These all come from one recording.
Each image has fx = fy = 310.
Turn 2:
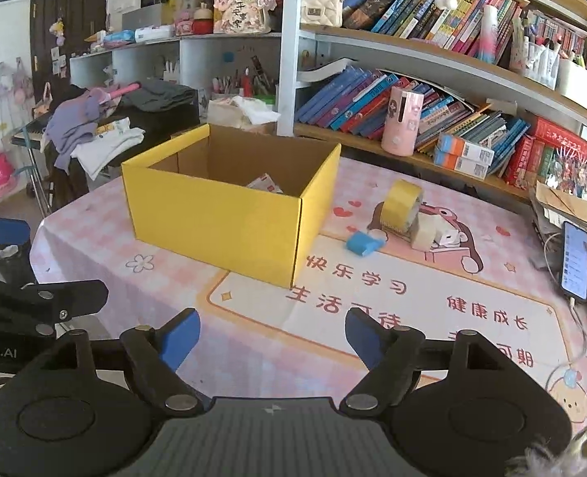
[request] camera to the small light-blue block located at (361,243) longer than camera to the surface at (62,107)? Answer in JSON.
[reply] {"result": false}
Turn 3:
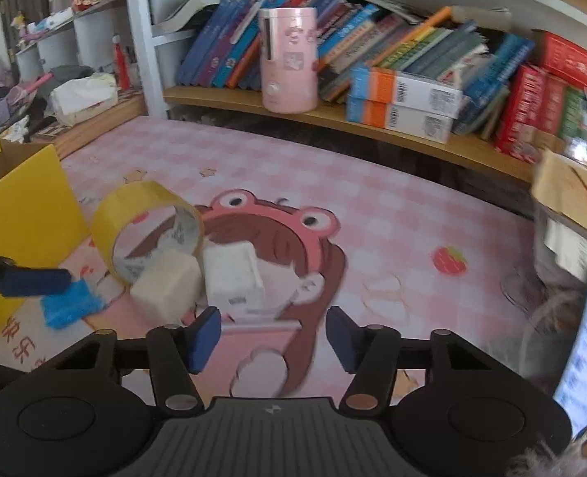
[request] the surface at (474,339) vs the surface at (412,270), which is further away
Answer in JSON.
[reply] {"result": "surface at (412,270)"}
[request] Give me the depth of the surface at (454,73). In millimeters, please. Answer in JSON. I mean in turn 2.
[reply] {"result_mm": 729}
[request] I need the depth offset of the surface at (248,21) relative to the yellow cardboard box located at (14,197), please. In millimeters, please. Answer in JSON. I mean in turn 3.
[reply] {"result_mm": 239}
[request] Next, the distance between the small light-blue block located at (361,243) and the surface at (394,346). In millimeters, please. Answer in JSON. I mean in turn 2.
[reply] {"result_mm": 344}
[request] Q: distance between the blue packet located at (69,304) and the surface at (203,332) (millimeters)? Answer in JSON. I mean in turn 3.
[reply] {"result_mm": 197}
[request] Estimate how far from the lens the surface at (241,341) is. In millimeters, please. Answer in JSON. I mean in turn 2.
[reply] {"result_mm": 291}
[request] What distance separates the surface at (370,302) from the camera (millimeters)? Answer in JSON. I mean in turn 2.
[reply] {"result_mm": 353}
